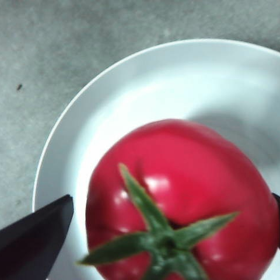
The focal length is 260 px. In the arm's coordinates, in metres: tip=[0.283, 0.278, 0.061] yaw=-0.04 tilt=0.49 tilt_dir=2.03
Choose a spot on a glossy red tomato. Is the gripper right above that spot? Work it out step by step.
Glossy red tomato: pixel (183, 192)
Where the gripper would land: (171, 202)
Offset right in the image ≈ 0.013 m
Offset up in the image ≈ 0.011 m
Image right, in the arm's axes = (cos(yaw), sin(yaw)) = (cos(-0.04), sin(-0.04)) = (0.999, -0.040)
Image up, in the arm's axes = (-sin(yaw), cos(yaw)) = (0.040, 0.999)
Move = offset right · image right + offset up · image up = 0.013 · (0.999, -0.040) + 0.011 · (0.040, 0.999) = (0.013, 0.010) m
Target = tip + move = (0.283, 0.278) + (0.013, 0.010) = (0.296, 0.288) m
Distance to move = √(0.013² + 0.010²) = 0.016 m
Lined up (within 0.02 m)? 0.016 < 0.02, so yes
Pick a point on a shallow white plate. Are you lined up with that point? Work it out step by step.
Shallow white plate: pixel (123, 98)
Where the gripper would land: (171, 202)
Offset right in the image ≈ -0.034 m
Offset up in the image ≈ 0.054 m
Image right, in the arm's axes = (cos(yaw), sin(yaw)) = (cos(-0.04), sin(-0.04)) = (0.999, -0.040)
Image up, in the arm's axes = (-sin(yaw), cos(yaw)) = (0.040, 0.999)
Move = offset right · image right + offset up · image up = -0.034 · (0.999, -0.040) + 0.054 · (0.040, 0.999) = (-0.032, 0.055) m
Target = tip + move = (0.283, 0.278) + (-0.032, 0.055) = (0.251, 0.333) m
Distance to move = √((-0.032)² + 0.055²) = 0.064 m
Lined up (within 0.02 m)? 0.064 ≥ 0.02, so no
